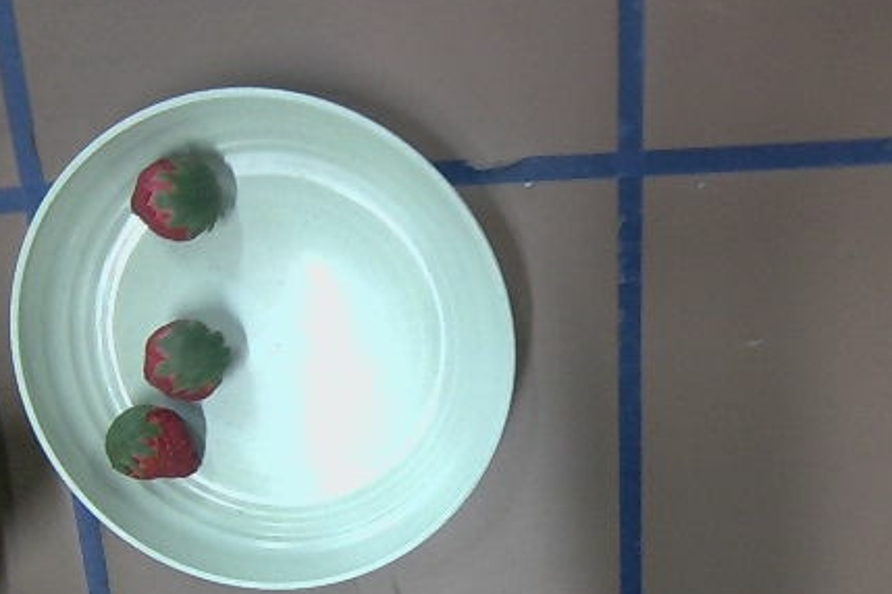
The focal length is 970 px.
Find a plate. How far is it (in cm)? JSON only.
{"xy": [346, 277], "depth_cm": 39.0}
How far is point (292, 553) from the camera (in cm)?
41.0
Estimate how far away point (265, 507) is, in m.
0.415
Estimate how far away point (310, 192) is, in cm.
38.0
